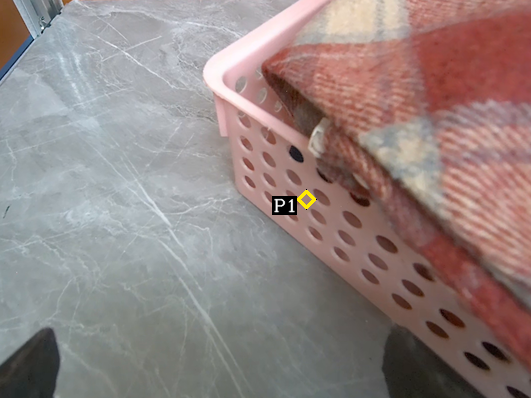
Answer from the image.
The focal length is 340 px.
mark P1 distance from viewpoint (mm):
155
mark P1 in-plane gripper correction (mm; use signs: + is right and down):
(+40, -1)
